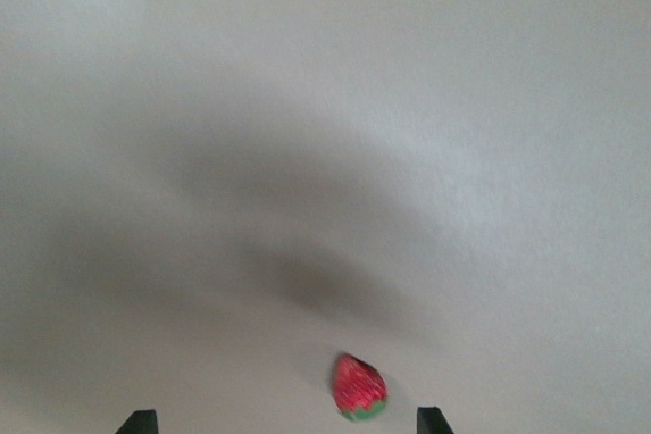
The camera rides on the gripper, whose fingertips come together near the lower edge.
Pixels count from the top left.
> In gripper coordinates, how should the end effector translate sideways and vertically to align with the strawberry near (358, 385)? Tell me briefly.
You'd move 3.5 centimetres to the right and 2.4 centimetres down.
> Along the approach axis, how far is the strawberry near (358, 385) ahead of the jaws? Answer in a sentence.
Along the gripper's pointing direction, the strawberry near (358, 385) lies ahead of the fingertips by 8.6 centimetres.
